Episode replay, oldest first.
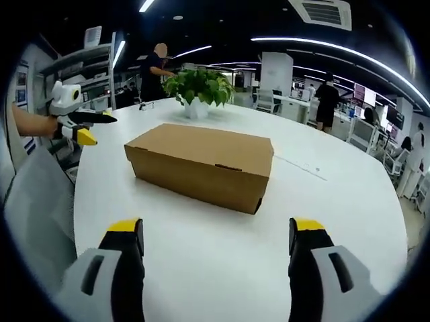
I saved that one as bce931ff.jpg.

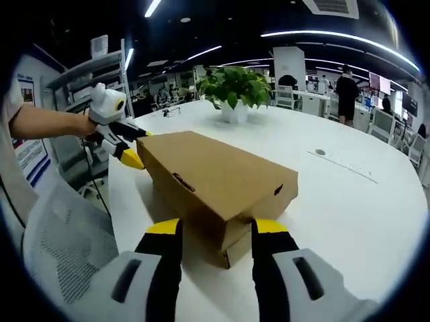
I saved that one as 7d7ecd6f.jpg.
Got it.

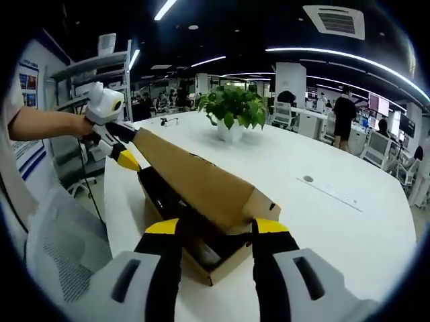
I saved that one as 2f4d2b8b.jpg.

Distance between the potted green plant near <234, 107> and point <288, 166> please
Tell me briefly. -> Around 35.3 centimeters.
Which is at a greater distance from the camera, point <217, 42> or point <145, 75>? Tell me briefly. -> It's point <145, 75>.
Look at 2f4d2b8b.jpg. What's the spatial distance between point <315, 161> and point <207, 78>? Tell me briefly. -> Roughly 640.2 centimeters.
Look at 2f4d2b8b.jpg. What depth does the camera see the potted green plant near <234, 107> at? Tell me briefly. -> The potted green plant near <234, 107> sits about 62.2 centimeters away.
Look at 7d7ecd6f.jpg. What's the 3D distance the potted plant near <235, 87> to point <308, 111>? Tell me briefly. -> I get 270.9 centimeters.
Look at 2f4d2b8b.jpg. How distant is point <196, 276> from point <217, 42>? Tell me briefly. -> About 492.5 centimeters.
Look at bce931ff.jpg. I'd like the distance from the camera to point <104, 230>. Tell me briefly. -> Close to 17.3 centimeters.
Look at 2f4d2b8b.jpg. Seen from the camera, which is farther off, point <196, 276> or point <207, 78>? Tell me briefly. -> It would be point <207, 78>.
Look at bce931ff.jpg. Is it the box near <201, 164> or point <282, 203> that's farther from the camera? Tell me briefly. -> The more distant is point <282, 203>.
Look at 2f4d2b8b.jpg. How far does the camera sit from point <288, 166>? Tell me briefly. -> Maybe 50.8 centimeters.
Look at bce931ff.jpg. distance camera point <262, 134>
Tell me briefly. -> About 58.5 centimeters.
